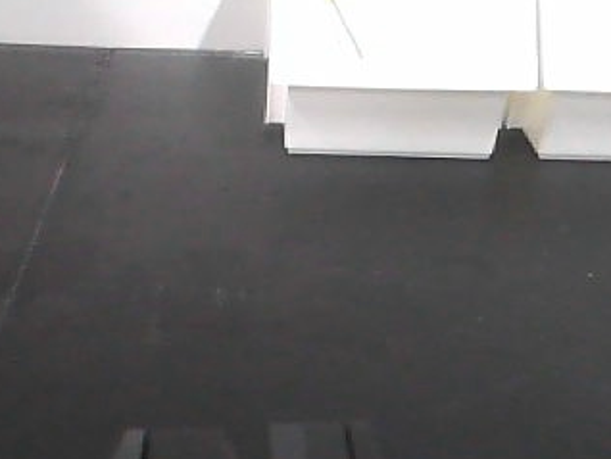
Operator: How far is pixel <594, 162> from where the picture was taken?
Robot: 61.1 centimeters
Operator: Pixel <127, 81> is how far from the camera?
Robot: 69.6 centimeters
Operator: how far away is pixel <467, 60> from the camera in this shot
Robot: 57.6 centimeters
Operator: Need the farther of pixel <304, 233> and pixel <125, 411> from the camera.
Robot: pixel <304, 233>
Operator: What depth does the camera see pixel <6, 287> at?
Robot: 44.5 centimeters
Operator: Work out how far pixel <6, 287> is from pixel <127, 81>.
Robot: 28.6 centimeters
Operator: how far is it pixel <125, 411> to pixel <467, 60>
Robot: 31.5 centimeters
